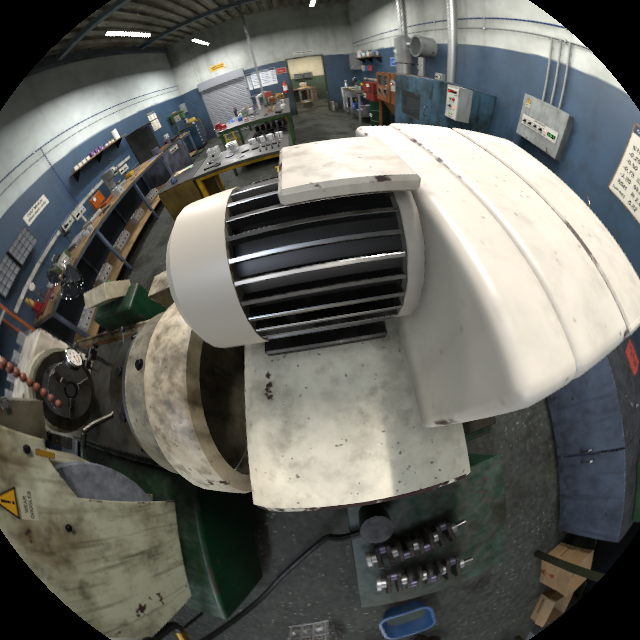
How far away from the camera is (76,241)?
159.2 cm

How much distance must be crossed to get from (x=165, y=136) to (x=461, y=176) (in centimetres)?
688.8

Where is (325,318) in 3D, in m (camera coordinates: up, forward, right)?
(0.002, 0.234, 0.006)

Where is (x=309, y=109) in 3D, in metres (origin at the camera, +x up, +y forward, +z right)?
(7.569, 5.829, -0.378)

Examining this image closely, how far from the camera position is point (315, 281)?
213 mm

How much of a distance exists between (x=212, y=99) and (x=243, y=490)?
9.006 meters

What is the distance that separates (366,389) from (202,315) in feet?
0.731

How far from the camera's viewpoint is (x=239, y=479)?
1.113ft

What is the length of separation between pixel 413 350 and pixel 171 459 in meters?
0.407

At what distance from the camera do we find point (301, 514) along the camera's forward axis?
3.519 ft

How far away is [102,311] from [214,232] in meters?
1.415

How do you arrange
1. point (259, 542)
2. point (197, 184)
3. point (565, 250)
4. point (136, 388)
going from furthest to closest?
point (197, 184), point (259, 542), point (136, 388), point (565, 250)

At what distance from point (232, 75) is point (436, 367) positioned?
8594 mm

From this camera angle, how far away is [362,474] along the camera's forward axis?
243 mm

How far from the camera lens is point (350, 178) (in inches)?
6.10

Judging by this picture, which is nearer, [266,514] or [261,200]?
[261,200]

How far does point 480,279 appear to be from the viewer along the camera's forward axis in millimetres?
122

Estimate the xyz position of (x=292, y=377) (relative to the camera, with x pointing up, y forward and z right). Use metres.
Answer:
(-0.082, 0.318, -0.039)

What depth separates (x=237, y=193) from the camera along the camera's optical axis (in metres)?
0.204

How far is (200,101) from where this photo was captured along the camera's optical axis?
4.281 m

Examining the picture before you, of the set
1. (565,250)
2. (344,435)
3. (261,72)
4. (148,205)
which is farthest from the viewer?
(261,72)

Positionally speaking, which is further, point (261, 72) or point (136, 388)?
point (261, 72)

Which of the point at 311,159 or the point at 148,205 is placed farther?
the point at 148,205
